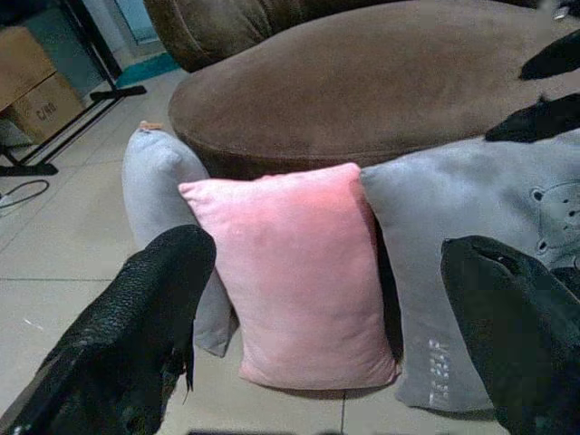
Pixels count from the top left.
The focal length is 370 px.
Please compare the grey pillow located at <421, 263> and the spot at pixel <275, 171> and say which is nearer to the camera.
grey pillow located at <421, 263>
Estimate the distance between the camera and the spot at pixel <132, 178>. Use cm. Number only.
57.8
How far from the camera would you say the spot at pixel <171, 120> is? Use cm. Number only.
65.4
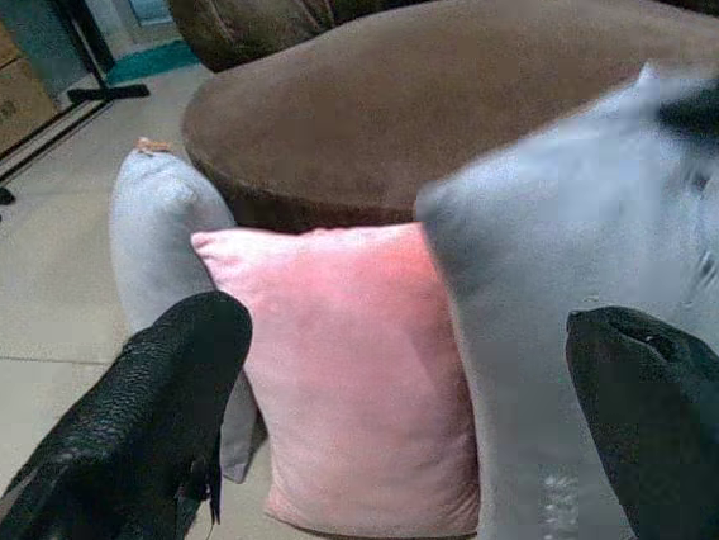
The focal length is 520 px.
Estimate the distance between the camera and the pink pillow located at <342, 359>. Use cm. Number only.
45.6
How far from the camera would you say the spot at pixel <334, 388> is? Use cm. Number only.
47.0
